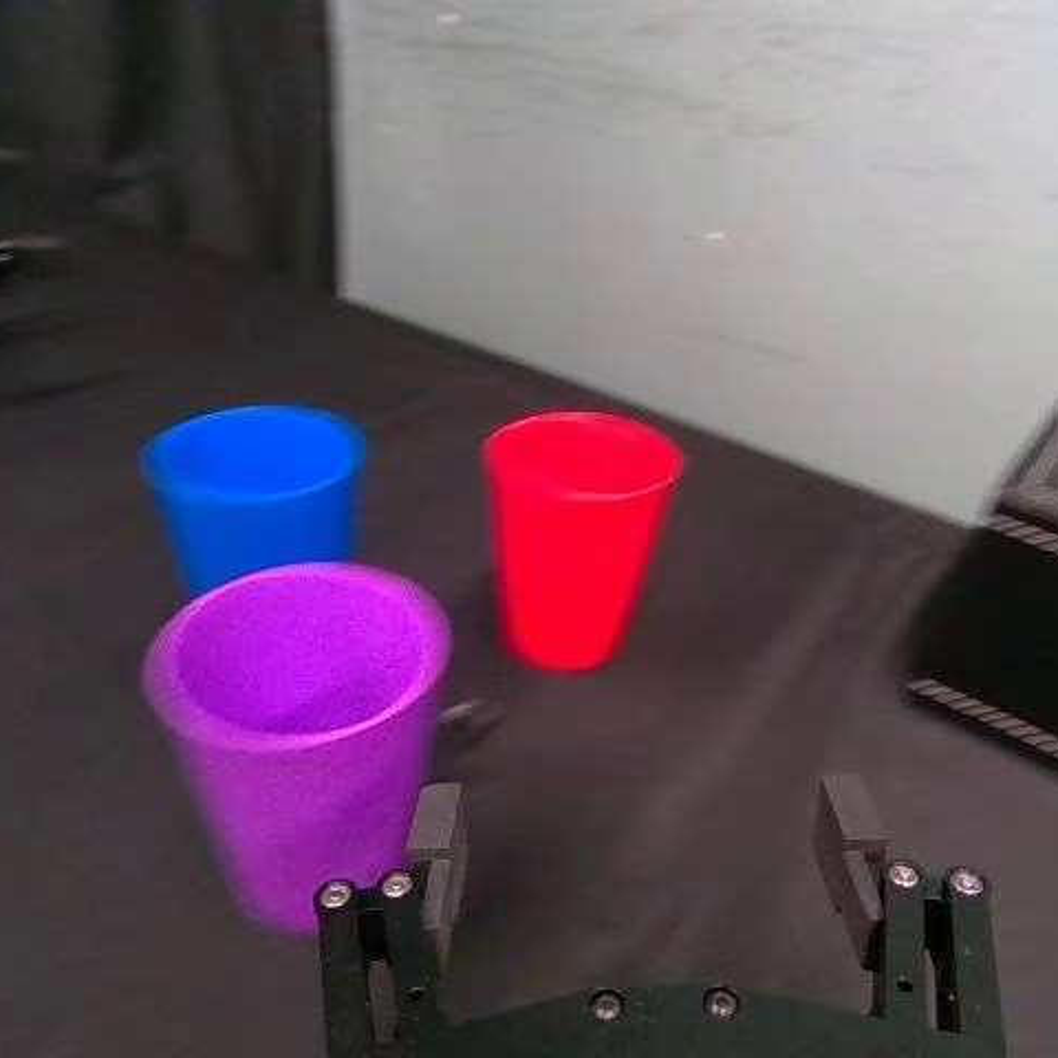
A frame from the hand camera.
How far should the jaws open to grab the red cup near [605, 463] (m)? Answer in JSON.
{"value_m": 0.056}
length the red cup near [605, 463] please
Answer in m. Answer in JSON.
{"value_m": 0.096}
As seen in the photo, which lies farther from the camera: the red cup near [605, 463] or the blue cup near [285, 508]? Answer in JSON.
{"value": "red cup"}
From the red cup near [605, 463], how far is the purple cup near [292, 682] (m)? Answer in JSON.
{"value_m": 0.148}
